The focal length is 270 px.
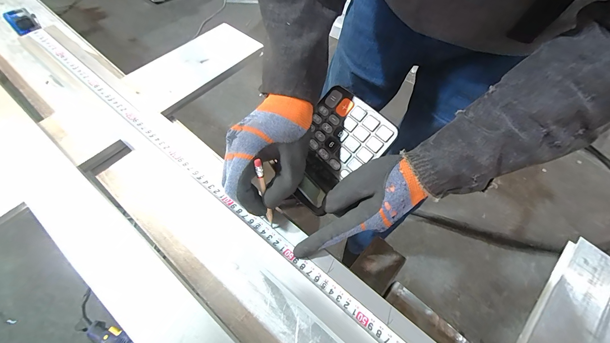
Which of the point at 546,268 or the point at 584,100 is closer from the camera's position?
the point at 584,100

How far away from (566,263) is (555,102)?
27.0 centimetres

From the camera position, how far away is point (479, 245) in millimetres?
1084

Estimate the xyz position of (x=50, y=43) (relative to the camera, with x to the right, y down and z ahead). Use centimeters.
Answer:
(-44.6, -22.4, 47.5)

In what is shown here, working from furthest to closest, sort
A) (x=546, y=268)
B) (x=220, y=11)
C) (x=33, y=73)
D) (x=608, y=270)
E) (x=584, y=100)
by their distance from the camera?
(x=220, y=11) > (x=546, y=268) > (x=33, y=73) > (x=608, y=270) > (x=584, y=100)

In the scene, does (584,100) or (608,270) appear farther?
(608,270)

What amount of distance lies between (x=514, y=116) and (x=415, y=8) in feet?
0.778

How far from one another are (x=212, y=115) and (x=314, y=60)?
1.103m

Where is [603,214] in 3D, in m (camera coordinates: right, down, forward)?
(1.318, 0.190, 1.197)

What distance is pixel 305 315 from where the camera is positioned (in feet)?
1.096

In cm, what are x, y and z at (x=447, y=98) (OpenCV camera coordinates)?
(24.9, -12.8, 47.3)

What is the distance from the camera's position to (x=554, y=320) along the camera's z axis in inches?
13.09

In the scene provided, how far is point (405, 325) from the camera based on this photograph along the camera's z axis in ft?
0.926

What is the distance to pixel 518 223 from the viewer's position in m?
1.128

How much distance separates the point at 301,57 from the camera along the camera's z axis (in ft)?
0.961

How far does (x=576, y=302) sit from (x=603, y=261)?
84 mm

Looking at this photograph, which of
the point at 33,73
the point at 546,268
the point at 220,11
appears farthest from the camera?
the point at 220,11

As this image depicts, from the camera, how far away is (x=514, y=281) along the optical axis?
1008 millimetres

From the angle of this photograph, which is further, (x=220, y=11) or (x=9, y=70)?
(x=220, y=11)

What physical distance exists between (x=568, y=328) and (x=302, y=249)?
340 mm

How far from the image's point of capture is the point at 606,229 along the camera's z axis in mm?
1163

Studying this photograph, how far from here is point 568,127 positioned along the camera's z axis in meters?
0.258

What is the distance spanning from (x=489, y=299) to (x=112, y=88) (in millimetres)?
1265
